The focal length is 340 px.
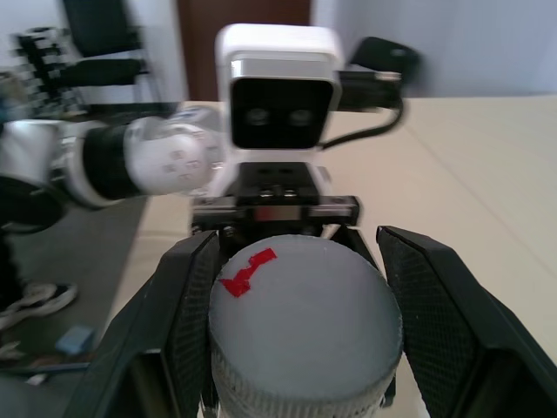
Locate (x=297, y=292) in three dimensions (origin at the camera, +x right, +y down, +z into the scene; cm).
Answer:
(0.6, 2.1, 8.5)

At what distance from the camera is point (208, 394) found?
0.318 ft

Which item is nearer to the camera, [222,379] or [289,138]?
[222,379]

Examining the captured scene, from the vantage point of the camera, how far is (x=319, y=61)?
13.0 centimetres

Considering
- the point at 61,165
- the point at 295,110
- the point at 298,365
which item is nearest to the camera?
the point at 298,365

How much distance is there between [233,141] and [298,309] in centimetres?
9.8

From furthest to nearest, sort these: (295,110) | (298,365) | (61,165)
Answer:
1. (61,165)
2. (295,110)
3. (298,365)

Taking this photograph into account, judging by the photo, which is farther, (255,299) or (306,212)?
(306,212)

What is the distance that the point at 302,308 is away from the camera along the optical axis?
8.2 centimetres

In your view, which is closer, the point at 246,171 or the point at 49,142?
the point at 246,171

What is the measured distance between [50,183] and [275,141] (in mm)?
202

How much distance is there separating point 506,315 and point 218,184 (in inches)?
5.01

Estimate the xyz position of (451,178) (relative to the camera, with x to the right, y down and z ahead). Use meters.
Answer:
(0.239, -0.039, 0.460)

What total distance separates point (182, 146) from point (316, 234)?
13.1 centimetres

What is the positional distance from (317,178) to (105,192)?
7.29 inches

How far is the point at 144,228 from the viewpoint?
1.176ft

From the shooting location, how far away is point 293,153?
0.550ft

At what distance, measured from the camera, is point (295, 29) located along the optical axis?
0.444 ft

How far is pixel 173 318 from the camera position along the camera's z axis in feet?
0.199

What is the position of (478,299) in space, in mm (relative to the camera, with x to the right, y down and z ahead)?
(38, 17, 64)

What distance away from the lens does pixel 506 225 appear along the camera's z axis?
382 mm

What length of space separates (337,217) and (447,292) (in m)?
0.087

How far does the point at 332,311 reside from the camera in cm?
8.1
